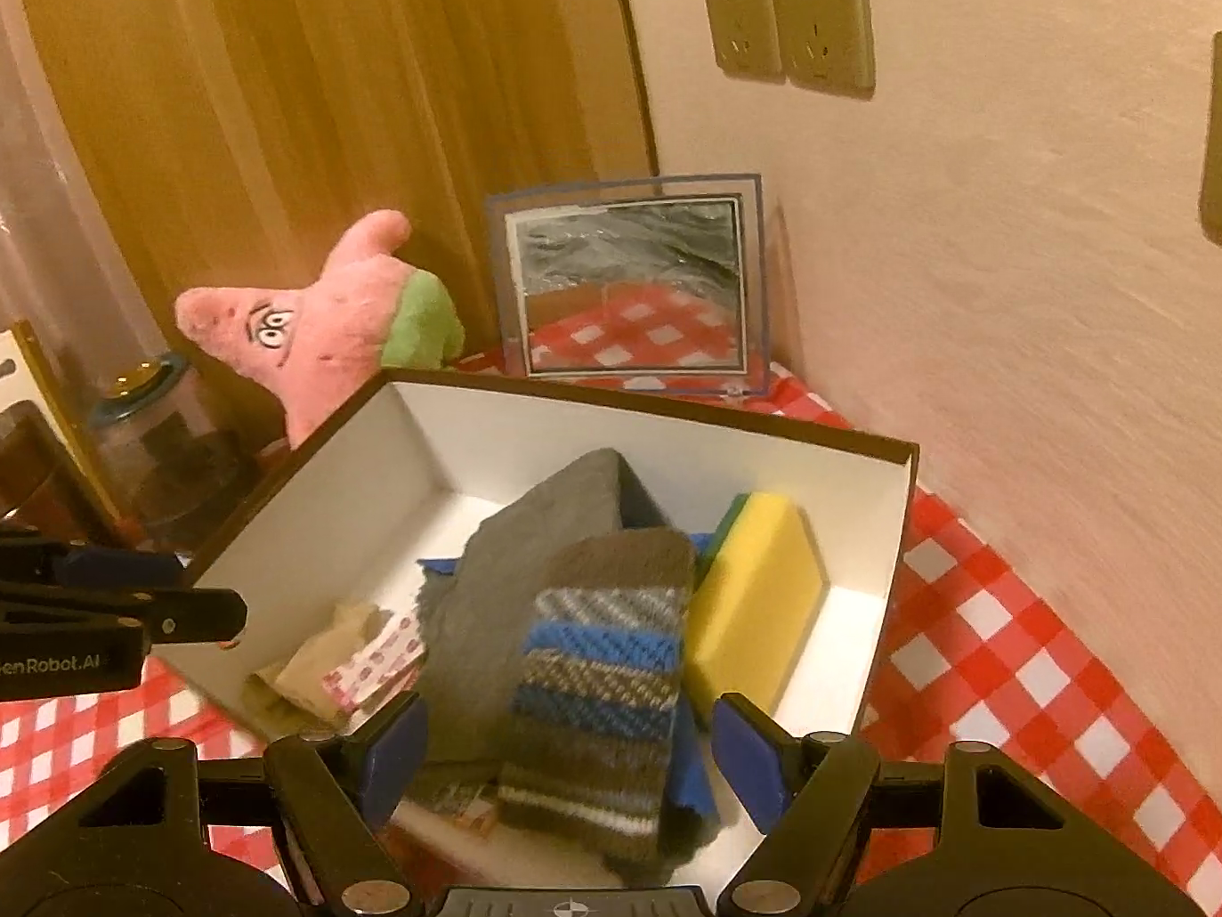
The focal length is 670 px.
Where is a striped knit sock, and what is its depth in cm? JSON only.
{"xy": [594, 702], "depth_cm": 27.5}
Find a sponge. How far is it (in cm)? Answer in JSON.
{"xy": [756, 603], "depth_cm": 30.4}
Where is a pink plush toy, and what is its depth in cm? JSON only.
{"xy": [371, 313], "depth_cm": 47.1}
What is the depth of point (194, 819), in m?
0.064
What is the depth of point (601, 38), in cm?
47.4
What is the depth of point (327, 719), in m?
0.367
